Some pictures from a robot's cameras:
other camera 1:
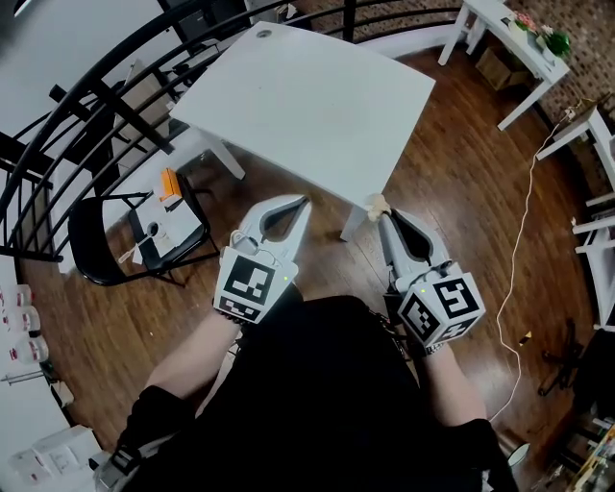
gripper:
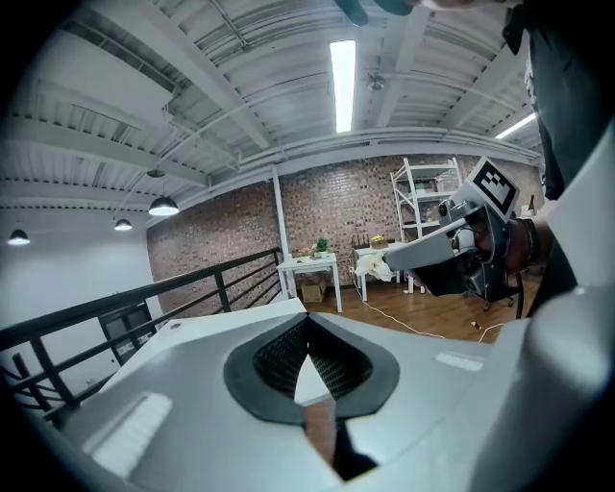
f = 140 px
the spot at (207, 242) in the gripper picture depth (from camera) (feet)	10
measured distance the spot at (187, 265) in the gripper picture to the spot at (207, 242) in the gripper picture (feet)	4
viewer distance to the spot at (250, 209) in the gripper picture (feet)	9
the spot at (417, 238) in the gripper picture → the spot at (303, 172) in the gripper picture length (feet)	8
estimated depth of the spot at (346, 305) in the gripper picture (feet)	7
